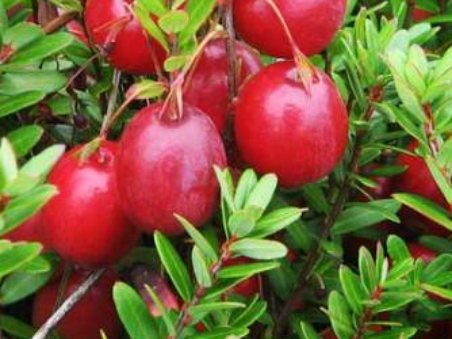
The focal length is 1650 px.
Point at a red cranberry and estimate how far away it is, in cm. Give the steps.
Location: (169, 168)
Endpoints: (160, 231), (184, 106)
Size in the image = √((184 - 160)² + (231 - 106)²) = 127 px
True size ≈ 1.7 cm
Depth = focal length × true size / size in the image = 1650 × 1.7 / 127 = 22.1 cm
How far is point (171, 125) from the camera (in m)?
0.224
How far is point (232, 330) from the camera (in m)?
0.229
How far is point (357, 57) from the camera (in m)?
0.255
